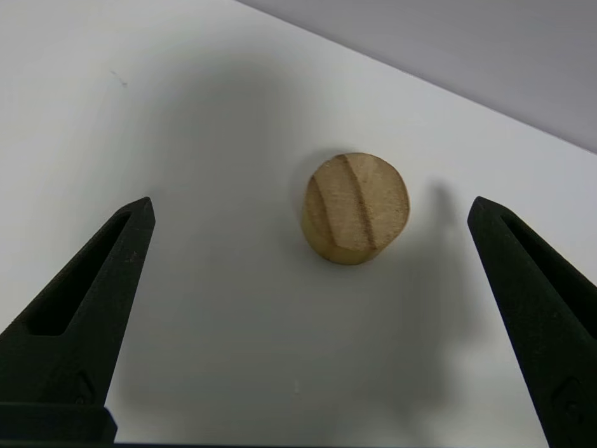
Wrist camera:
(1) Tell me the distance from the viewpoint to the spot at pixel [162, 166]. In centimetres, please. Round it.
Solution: Approximately 17cm
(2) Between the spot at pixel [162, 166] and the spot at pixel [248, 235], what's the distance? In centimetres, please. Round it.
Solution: Approximately 5cm
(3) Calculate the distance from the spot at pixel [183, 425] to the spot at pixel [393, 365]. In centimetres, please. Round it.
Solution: Approximately 8cm
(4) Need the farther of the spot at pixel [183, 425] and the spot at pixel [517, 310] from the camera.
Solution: The spot at pixel [183, 425]
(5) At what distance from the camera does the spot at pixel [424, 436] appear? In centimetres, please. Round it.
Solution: Approximately 15cm
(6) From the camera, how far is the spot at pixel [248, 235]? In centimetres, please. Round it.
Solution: Approximately 17cm
